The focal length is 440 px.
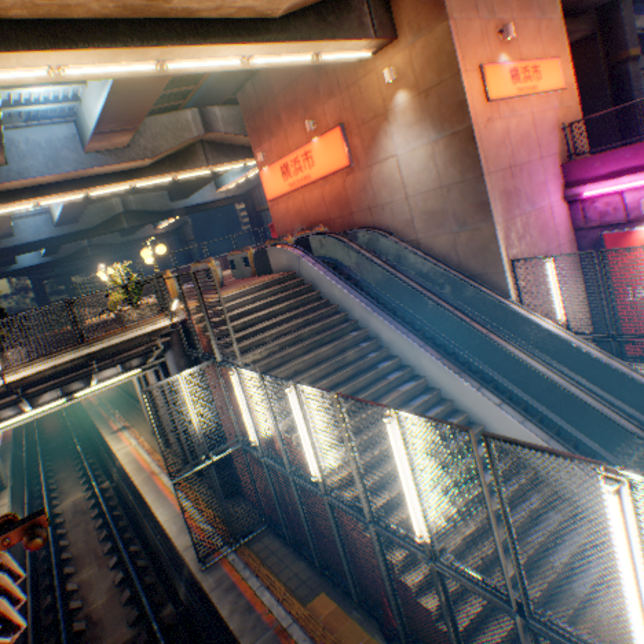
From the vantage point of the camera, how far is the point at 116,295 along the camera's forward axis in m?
11.7

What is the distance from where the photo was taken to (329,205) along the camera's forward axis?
62.5ft

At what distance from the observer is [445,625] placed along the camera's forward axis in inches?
277

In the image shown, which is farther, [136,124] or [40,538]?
[136,124]

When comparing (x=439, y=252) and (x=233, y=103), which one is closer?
(x=439, y=252)

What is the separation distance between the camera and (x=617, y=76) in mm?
21366

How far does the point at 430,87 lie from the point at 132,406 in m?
23.4

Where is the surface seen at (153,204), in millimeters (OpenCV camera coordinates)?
(-17094, -11956, 42207)

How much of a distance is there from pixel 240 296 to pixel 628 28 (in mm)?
22131

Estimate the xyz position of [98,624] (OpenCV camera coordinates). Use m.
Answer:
(-6.20, 8.27, 12.17)

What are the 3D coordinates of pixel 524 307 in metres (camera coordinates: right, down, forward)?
(5.95, -0.50, 13.80)

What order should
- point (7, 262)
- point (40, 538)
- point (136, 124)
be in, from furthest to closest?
1. point (7, 262)
2. point (136, 124)
3. point (40, 538)

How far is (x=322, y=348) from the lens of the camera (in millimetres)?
12024

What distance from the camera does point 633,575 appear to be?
4319 millimetres

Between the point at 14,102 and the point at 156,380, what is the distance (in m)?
12.3

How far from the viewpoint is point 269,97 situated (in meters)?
19.6

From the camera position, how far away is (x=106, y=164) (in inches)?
785

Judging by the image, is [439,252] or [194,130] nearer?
[439,252]

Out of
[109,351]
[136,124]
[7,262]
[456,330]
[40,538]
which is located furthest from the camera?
[7,262]

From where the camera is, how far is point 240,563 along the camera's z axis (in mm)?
11334

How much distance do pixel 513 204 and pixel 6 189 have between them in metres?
21.0

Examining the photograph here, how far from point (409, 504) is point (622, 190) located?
43.9 feet

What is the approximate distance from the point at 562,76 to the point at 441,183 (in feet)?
20.1
